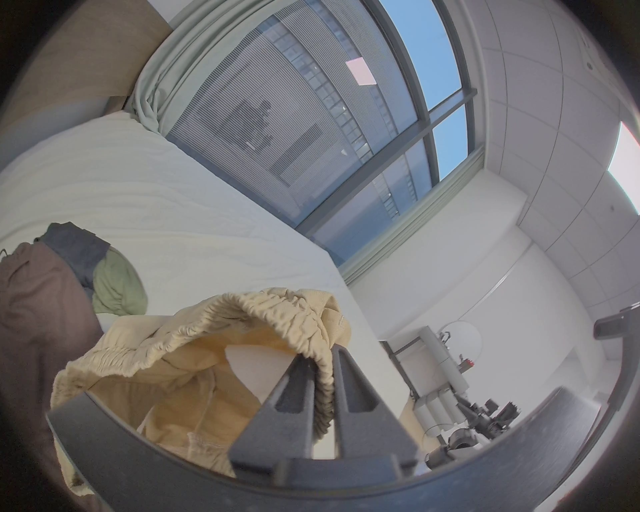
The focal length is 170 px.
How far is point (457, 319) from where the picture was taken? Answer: 6ft.
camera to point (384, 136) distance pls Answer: 4ft.
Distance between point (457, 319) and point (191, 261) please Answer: 9ft.
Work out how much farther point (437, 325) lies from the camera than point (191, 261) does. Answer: 5ft.
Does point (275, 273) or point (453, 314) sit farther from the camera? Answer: Point (453, 314).
